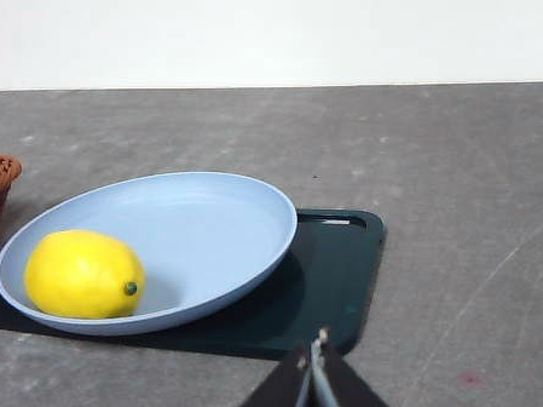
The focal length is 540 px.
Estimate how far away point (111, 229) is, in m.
0.426
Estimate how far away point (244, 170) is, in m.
0.535
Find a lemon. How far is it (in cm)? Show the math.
Position in the image: (82, 275)
Opposite edges: (25, 267), (143, 281)
Size in the image = sqrt((143 - 25)**2 + (281 - 267)**2) = 119 px
True size ~ 6.6 cm
Depth = focal length * true size / size in the image = 540 * 6.6 / 119 = 29.9 cm
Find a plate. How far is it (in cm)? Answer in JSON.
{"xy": [218, 221], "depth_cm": 42.3}
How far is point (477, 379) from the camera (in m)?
0.285
